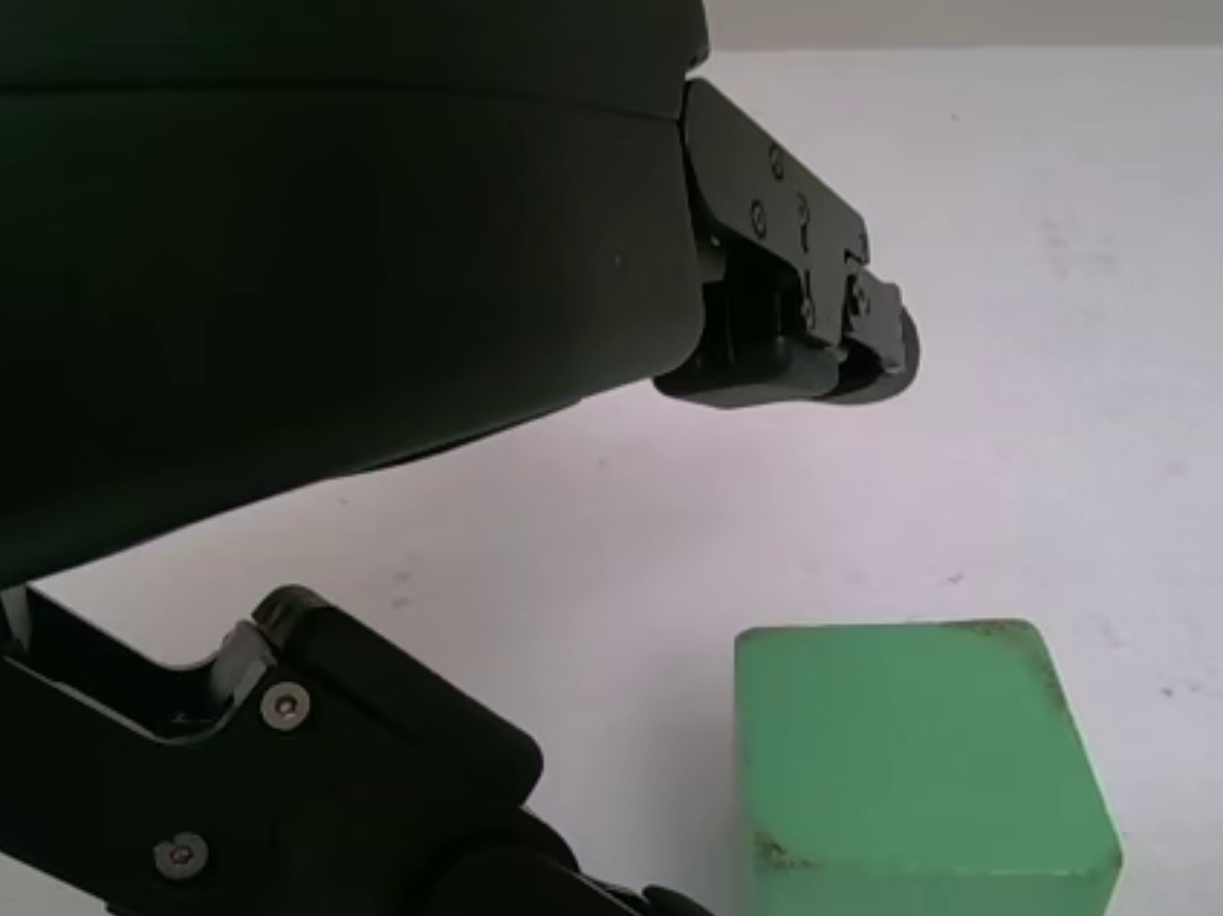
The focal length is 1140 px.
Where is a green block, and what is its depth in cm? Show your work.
Pixel: (935, 845)
Opposite edges: (751, 845), (1115, 834)
Size in pixels = sqrt((1115 - 751)^2 + (845 - 834)^2) = 364 px
Physical size ≈ 4.4 cm
Distance from the camera = focal length * physical size / size in pixels = 1140 * 4.4 / 364 = 13.8 cm
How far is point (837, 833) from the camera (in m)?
0.140
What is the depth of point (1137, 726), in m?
0.208
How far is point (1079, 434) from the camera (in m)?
0.274
